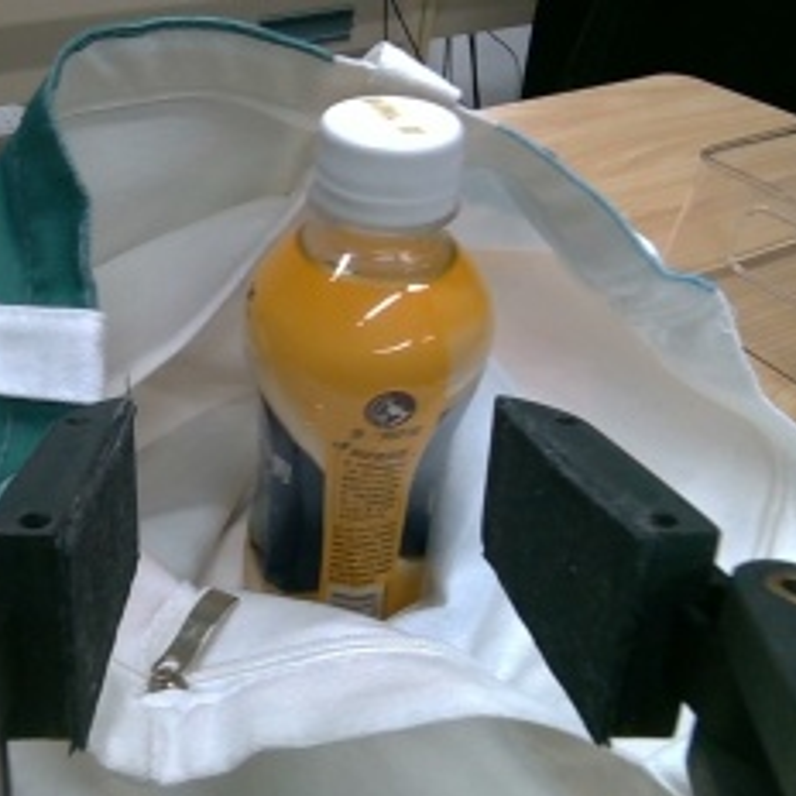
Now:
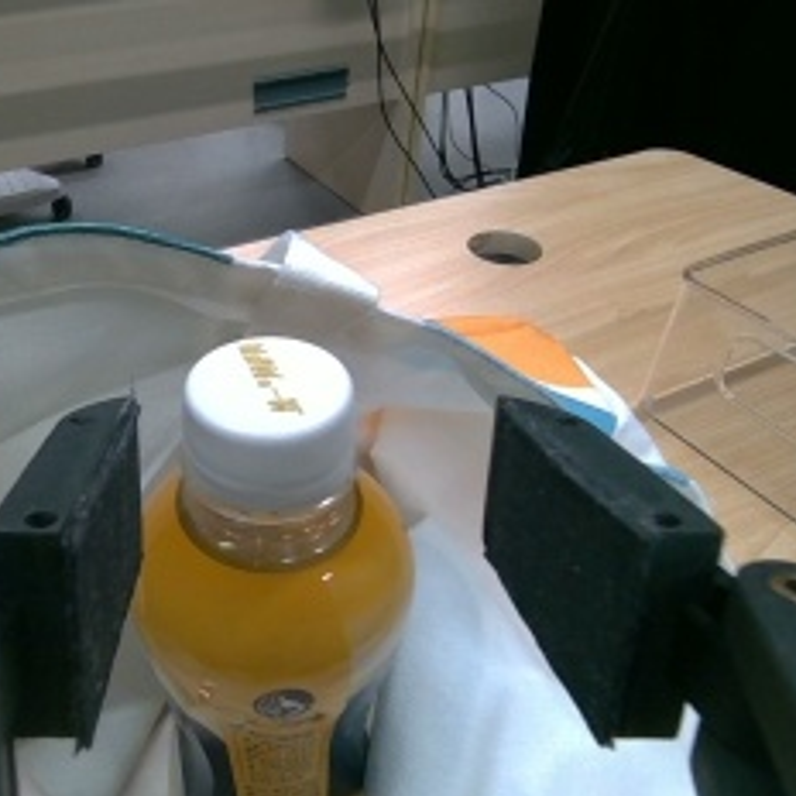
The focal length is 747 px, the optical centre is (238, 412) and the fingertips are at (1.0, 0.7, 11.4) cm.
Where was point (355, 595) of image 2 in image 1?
[454, 314]
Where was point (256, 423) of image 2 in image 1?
[387, 141]
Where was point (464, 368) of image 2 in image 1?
[519, 197]
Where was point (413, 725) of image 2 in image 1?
[470, 494]
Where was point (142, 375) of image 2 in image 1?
[220, 208]
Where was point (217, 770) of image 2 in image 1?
[309, 508]
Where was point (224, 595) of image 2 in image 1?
[344, 307]
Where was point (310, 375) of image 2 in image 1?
[427, 114]
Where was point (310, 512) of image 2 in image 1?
[419, 233]
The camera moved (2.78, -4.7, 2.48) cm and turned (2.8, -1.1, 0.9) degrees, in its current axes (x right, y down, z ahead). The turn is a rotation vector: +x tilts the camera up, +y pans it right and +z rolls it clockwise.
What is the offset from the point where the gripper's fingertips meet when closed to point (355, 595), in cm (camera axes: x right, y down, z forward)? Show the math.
Same point in image 1: (454, 314)
Lens distortion: small
Without the rotation = (454, 314) rotated by (-2.8, 1.1, -0.9) degrees = (467, 347)
Shift in y = 347 - 595 = -248 px
Pixels from centre = 347 - 412 = -65 px
Depth = (focal length * move down - pixels from centre * move ahead) / shift = (747 * (-4.7) - (-65) * 2.48) / (-248) = (-3510.9 - (-161.2)) / (-248) = -3349.7 / (-248) = 13.5 cm
Right of the camera = (x - centre x) * depth / focal length = (355 - 238) * 13.5 / 747 = 2.1 cm
Down from the camera = (y - centre y) * depth / focal length = (595 - 412) * 13.5 / 747 = 3.3 cm
Offset = (right, down, depth) - fingertips = (2.1, 3.3, 13.5) - (1.0, 0.7, 11.4) = (1.1, 2.6, 2.1) cm
Between the fingers? no
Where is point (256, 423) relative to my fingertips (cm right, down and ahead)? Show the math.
Same point in image 1: (387, 141)
Lens distortion: small
Without the rotation = (387, 141) rotated by (-2.8, 1.1, -0.9) degrees = (395, 178)
Shift in y = 178 - 423 = -245 px
Pixels from centre = 178 - 412 = -234 px
Depth = (focal length * move down - pixels from centre * move ahead) / shift = (747 * (-4.7) - (-234) * 2.48) / (-245) = (-3510.9 - (-580.32)) / (-245) = -2930.58 / (-245) = 12.0 cm
Right of the camera = (x - centre x) * depth / focal length = (256 - 238) * 12.0 / 747 = 0.3 cm
Down from the camera = (y - centre y) * depth / focal length = (423 - 412) * 12.0 / 747 = 0.2 cm
Offset = (right, down, depth) - fingertips = (0.3, 0.2, 12.0) - (1.0, 0.7, 11.4) = (-0.7, -0.5, 0.6) cm
Between the fingers? maybe
